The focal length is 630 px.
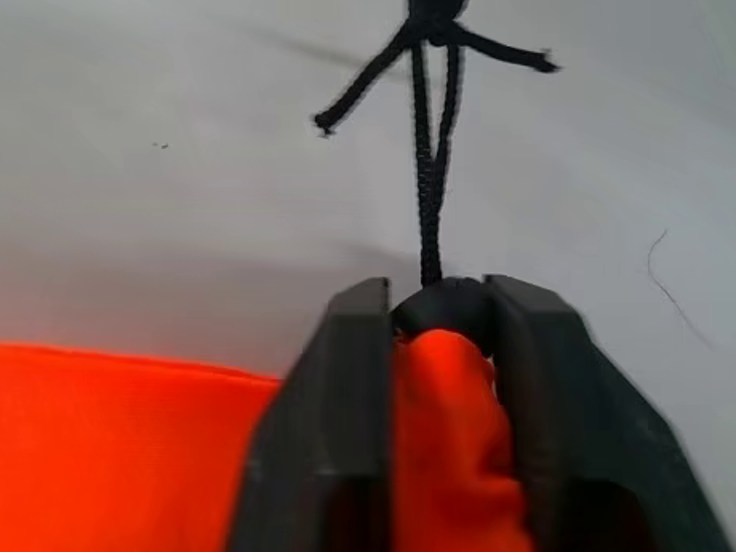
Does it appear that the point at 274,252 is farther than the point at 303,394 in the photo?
Yes

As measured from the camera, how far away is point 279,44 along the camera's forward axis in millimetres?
121

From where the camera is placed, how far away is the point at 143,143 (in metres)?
0.109

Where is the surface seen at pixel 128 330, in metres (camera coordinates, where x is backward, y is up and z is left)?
(-0.098, -0.008, 0.037)

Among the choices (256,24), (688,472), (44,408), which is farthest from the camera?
(256,24)

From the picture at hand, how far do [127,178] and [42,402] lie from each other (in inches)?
1.51

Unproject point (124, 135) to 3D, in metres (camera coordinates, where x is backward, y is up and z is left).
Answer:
(-0.109, 0.024, 0.042)

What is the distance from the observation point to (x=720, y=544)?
0.058 metres

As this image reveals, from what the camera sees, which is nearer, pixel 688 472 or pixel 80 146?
pixel 688 472

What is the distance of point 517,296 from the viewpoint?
8.8 centimetres

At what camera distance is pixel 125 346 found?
0.318ft

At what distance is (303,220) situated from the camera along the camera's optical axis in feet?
0.366

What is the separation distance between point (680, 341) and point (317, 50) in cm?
9.2

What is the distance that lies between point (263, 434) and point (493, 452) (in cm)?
2.7

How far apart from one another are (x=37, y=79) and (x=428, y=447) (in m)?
0.091

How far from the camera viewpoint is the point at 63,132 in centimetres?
10.7

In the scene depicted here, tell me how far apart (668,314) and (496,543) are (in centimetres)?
7.7

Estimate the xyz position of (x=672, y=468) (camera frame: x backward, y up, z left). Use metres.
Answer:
(-0.063, -0.019, -0.031)

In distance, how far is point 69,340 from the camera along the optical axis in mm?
96

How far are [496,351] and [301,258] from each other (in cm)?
3.9

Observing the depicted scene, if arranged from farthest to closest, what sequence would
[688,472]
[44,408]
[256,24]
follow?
[256,24] > [44,408] > [688,472]

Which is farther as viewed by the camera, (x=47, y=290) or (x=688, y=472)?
(x=47, y=290)

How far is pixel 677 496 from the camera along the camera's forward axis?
60 mm
